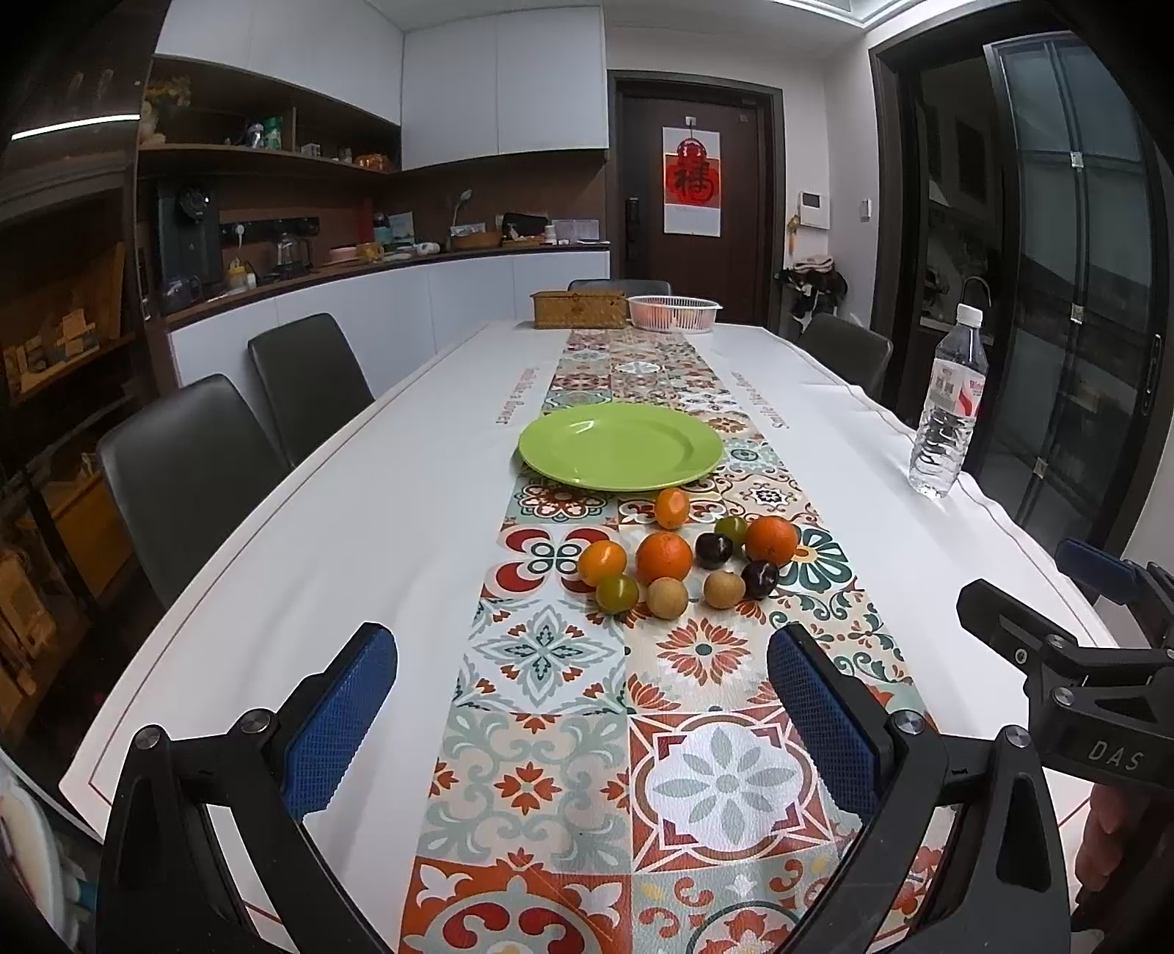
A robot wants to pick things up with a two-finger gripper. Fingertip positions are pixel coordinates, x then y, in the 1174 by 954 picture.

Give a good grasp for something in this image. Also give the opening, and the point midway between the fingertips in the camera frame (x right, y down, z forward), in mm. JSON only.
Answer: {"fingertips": [[566, 594], [646, 583]], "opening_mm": 56, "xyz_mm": [17, 62, 305]}

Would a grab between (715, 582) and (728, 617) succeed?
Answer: Yes

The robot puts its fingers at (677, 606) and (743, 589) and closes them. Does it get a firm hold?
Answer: No

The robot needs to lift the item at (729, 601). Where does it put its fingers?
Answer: [[699, 586], [736, 616]]

